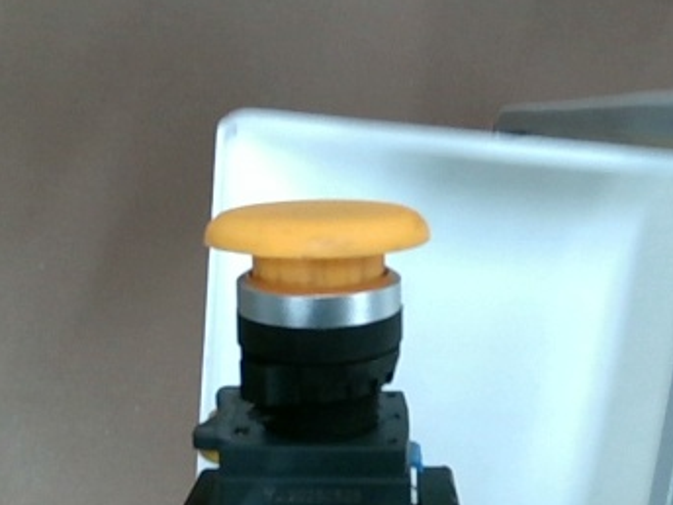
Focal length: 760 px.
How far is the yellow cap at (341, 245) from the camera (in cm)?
13.0
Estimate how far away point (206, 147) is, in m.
0.465
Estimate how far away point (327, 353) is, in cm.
12.7
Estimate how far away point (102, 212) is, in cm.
46.9
